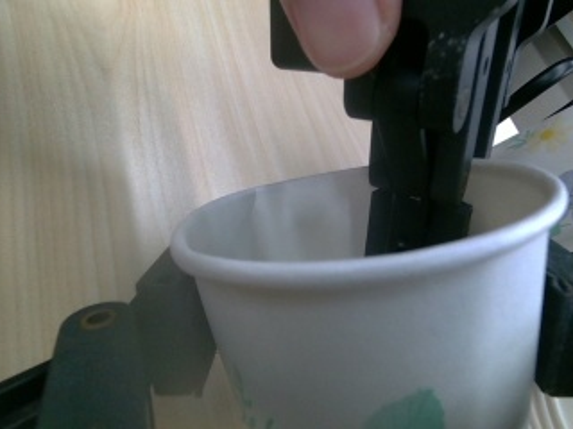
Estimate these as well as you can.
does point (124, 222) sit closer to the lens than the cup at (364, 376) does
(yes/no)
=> no
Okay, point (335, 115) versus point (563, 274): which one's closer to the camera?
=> Point (563, 274), I think.
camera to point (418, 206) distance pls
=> 8.3 centimeters from the camera.
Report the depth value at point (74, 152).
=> Roughly 16.0 centimeters from the viewpoint.
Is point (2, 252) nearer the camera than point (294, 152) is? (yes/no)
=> yes
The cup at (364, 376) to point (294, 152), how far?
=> Best guess: 18.7 centimeters.
